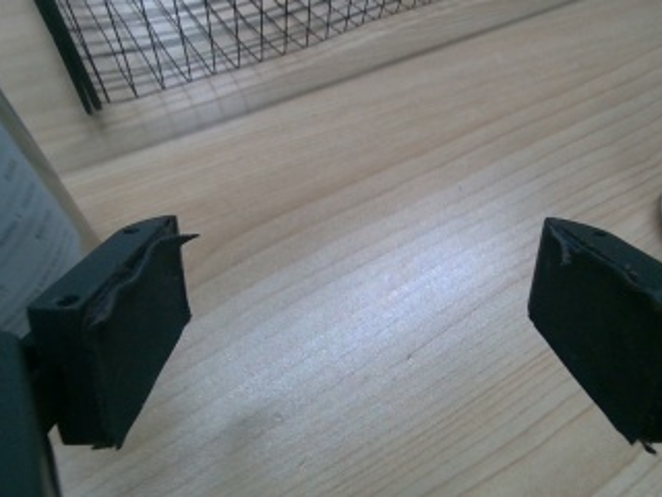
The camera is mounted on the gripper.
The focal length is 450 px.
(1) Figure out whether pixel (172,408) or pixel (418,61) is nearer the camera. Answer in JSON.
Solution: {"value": "pixel (172,408)"}
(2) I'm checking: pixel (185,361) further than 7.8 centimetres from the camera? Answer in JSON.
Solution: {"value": true}
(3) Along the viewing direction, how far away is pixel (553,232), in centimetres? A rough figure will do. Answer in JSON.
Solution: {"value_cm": 10}
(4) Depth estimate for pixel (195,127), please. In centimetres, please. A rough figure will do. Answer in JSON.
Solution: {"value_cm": 21}
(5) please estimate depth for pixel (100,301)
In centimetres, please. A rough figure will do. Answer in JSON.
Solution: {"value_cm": 7}
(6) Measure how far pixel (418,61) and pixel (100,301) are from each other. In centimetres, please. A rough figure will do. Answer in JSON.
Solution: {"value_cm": 23}
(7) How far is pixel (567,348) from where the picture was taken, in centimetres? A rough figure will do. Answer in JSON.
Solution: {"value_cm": 9}
